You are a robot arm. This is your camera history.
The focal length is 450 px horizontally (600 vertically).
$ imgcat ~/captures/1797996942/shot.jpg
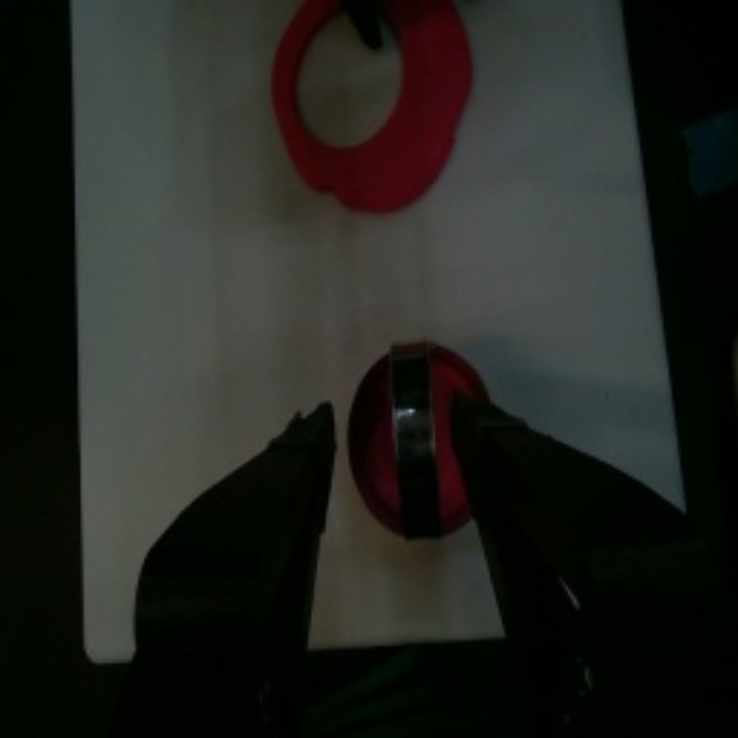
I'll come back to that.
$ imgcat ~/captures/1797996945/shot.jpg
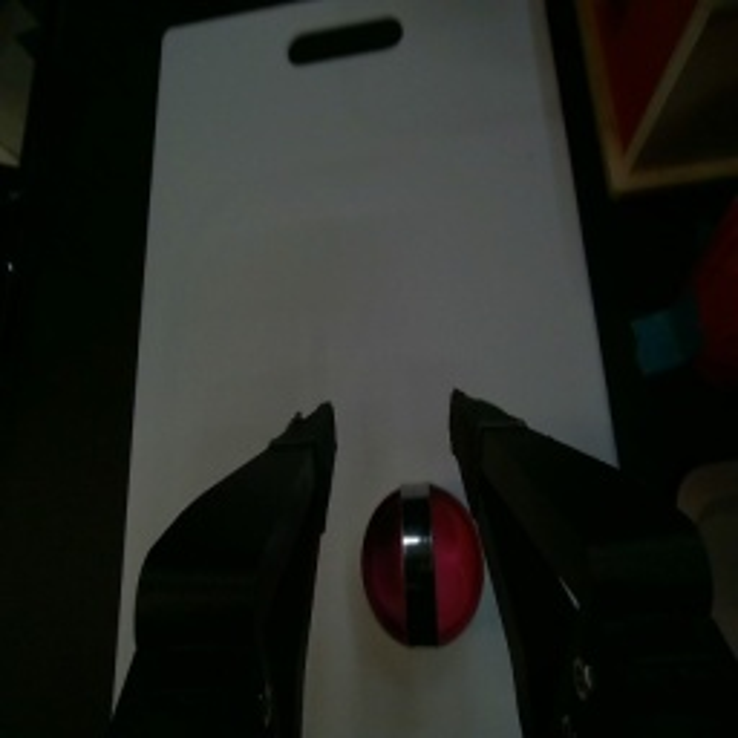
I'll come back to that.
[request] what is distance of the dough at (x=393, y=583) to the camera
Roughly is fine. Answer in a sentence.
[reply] The dough at (x=393, y=583) has a depth from the camera of 20 cm.
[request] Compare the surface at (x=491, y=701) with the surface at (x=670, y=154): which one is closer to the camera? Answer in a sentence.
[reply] Between the surface at (x=491, y=701) and the surface at (x=670, y=154), the one closer to the camera is the surface at (x=491, y=701).
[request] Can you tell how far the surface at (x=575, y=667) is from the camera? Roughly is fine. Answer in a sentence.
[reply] Measured from the camera, the surface at (x=575, y=667) is 8 cm away.
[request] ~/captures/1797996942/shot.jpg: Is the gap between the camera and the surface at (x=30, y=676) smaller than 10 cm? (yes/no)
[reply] No
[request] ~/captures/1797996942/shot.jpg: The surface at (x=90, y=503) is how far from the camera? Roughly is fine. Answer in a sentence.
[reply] The distance from the camera to the surface at (x=90, y=503) is 22 cm.
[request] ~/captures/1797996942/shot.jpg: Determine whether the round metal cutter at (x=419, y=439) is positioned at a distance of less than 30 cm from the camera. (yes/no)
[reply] Yes
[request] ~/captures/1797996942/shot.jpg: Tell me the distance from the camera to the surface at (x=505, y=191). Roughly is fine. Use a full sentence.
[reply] The distance from the camera to the surface at (x=505, y=191) comes out to 20 cm.
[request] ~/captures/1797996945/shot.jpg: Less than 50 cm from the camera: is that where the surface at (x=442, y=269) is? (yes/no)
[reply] Yes
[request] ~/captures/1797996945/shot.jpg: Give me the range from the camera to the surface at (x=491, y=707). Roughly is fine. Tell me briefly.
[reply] The surface at (x=491, y=707) is at a depth of 21 cm.
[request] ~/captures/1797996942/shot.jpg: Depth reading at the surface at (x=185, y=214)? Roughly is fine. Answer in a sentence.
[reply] The estimated depth of the surface at (x=185, y=214) from the camera is 22 cm.
